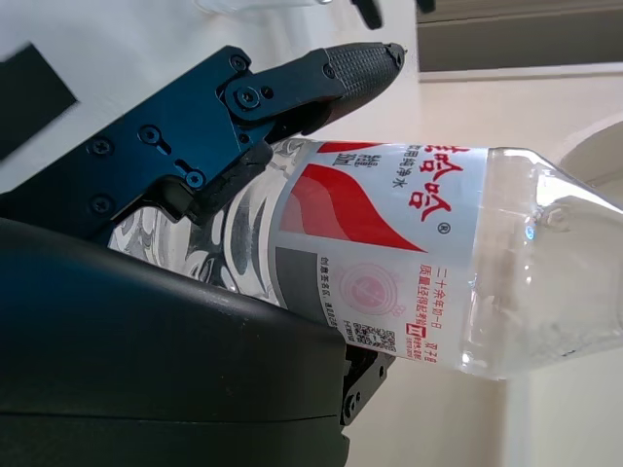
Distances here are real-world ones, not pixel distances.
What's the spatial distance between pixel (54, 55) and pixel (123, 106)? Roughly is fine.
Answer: Around 5 cm, point to point.
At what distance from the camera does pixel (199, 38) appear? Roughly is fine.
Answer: Estimated at 28 cm.
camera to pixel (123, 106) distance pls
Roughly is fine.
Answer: About 24 cm.
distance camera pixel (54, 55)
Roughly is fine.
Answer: I'd estimate 20 cm.
